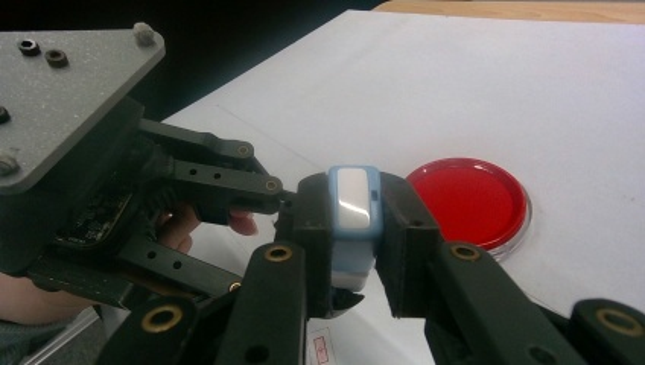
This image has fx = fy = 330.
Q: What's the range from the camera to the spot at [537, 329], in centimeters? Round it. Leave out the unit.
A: 5
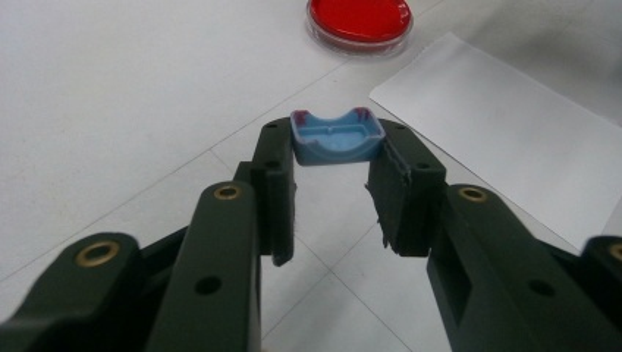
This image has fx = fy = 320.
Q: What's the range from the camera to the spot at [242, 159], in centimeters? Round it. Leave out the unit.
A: 17
